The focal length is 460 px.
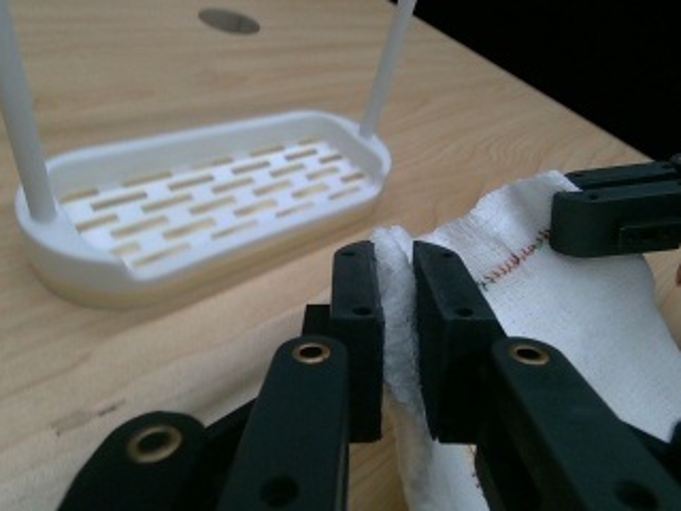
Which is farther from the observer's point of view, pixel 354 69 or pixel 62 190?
pixel 354 69

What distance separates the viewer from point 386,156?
0.241m

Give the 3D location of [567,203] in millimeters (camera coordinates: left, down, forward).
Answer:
(-73, -17, 146)

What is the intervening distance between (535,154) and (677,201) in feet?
0.724

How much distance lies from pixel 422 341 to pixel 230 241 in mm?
114

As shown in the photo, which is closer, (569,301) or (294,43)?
(569,301)

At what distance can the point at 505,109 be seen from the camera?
0.401m

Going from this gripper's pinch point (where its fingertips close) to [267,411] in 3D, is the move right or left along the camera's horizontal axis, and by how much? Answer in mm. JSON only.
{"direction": "left", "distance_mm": 20}

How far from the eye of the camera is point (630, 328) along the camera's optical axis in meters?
0.151

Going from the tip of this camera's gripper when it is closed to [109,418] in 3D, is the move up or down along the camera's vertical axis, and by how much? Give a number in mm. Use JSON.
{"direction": "down", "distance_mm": 42}

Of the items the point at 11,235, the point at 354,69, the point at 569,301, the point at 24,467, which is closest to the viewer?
the point at 24,467

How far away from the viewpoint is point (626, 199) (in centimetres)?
13.9

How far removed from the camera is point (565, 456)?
0.158ft

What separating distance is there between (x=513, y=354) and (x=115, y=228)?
157 mm

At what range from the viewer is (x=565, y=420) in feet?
0.177

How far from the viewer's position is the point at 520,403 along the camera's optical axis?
0.058m

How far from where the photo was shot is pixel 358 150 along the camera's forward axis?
0.247 metres

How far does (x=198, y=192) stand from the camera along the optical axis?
20.4cm

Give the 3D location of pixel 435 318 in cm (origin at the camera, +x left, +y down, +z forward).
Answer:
(-1.6, 1.1, 7.8)

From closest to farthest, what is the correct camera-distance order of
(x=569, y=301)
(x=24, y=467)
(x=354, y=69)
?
(x=24, y=467) < (x=569, y=301) < (x=354, y=69)

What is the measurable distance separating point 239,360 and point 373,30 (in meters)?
0.400

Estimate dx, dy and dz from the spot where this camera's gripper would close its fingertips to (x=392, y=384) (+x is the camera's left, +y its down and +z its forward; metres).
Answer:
(0.001, 0.017, -0.024)

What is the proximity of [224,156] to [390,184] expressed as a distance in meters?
0.096

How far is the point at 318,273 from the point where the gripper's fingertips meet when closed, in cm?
9.3

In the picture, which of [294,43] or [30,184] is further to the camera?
[294,43]

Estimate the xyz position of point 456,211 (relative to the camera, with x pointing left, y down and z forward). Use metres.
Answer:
(-0.067, -0.025, 0.267)

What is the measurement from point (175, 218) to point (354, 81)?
0.731ft
